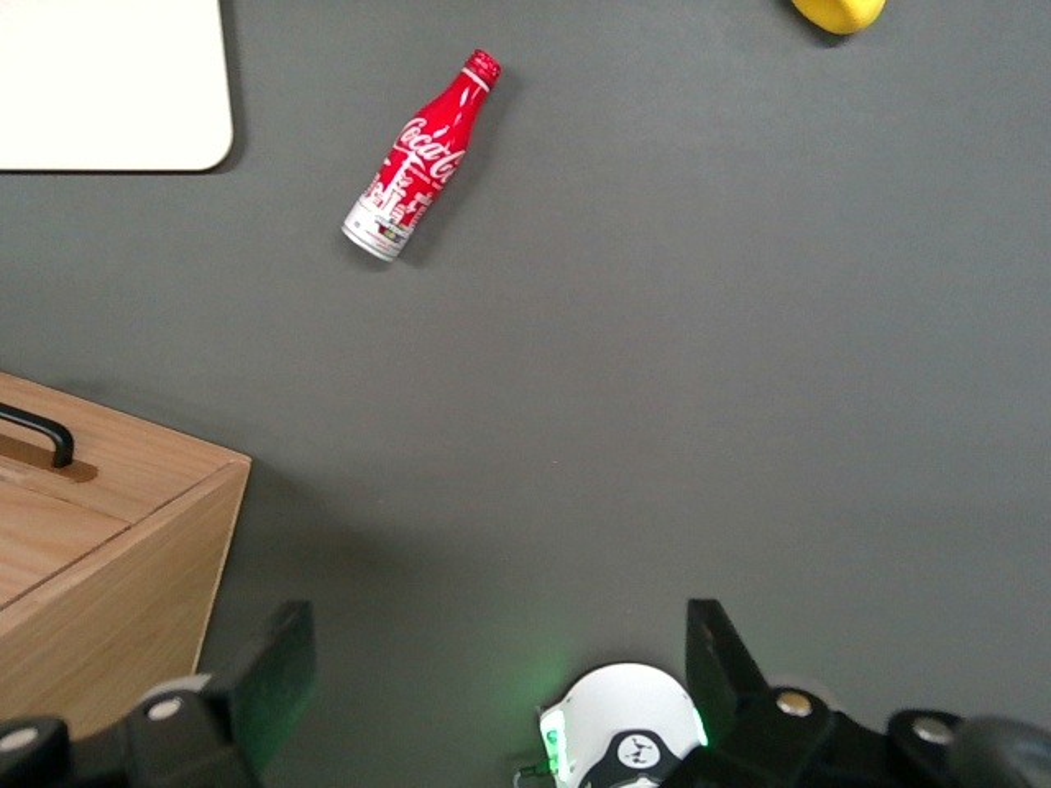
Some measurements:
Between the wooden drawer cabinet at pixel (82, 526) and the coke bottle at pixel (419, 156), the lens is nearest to the wooden drawer cabinet.
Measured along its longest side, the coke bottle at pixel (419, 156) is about 0.189 m.
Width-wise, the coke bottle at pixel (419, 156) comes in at 0.053 m.
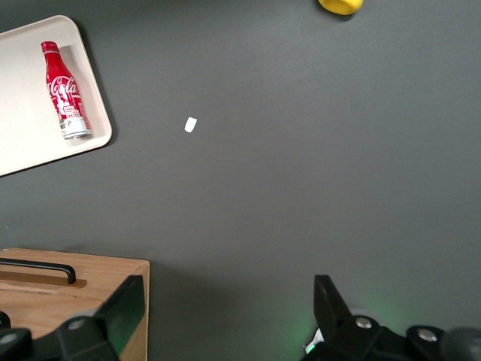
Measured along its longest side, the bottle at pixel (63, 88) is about 0.188 m.
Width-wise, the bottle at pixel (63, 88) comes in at 0.052 m.
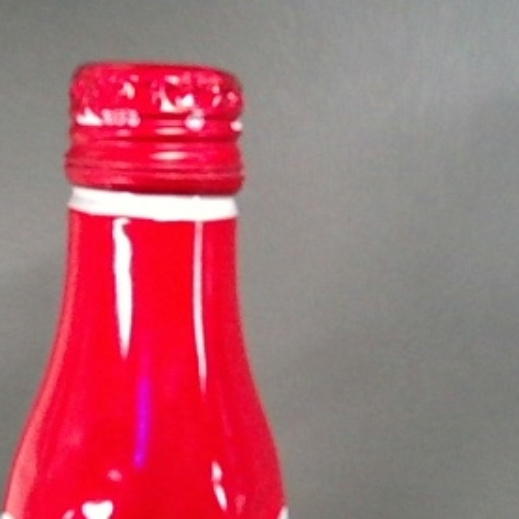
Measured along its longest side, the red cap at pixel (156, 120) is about 0.026 m.
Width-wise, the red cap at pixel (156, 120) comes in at 0.018 m.
